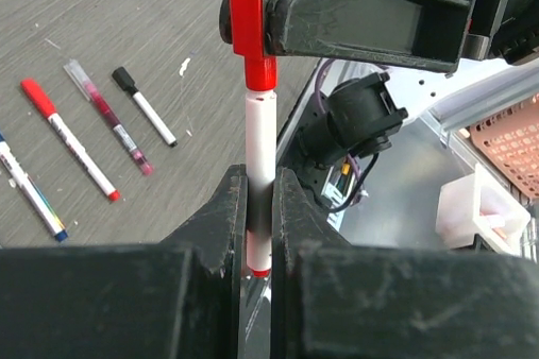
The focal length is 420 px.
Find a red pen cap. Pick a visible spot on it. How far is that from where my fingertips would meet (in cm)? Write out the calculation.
Where the fingertips would meet: at (256, 175), depth ≈ 14.9 cm
Red pen cap: at (34, 91), depth ≈ 39.0 cm
Forward = object depth - fingertip depth = 39.0 - 14.9 = 24.1 cm
Right of the fingertips ≈ -21.3 cm
Down from the fingertips ≈ -5.1 cm
Total distance = √(forward² + right² + down²) = √(24.1² + (-21.3)² + (-5.1)²) = 32.6 cm
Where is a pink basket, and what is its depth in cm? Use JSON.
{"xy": [525, 139], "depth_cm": 79.2}
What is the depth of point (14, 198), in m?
0.35
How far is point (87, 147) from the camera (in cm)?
40.6
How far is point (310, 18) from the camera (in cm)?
10.5
